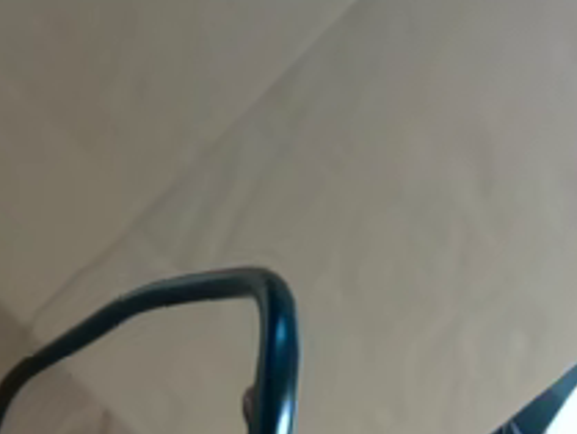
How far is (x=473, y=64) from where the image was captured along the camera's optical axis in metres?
0.851

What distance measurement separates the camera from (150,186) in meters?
0.872

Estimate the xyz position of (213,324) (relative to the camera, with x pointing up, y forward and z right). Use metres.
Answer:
(-0.109, 0.892, -0.076)

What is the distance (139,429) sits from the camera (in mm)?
915

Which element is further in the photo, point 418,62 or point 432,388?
point 432,388

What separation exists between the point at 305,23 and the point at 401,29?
87 millimetres

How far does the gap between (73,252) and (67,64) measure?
0.181m

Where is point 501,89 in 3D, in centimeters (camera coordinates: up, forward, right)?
(11.3, 85.5, 19.1)

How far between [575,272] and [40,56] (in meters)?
0.550

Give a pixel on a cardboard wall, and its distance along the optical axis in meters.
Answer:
[432, 103], 0.857 meters

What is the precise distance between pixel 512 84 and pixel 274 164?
0.227m

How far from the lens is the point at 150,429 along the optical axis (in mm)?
914

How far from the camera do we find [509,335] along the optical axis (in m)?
0.896

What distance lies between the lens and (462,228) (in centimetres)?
87.7

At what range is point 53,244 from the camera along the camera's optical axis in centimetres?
88.3

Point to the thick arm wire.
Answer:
(271, 380)

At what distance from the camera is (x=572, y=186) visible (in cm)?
87.0
